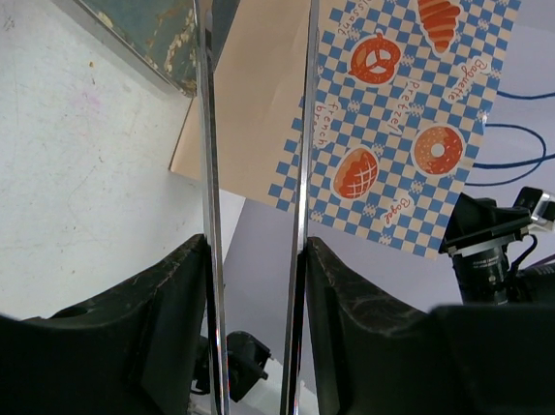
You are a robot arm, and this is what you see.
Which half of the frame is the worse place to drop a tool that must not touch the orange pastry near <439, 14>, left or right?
right

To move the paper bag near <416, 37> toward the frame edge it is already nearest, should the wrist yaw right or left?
left

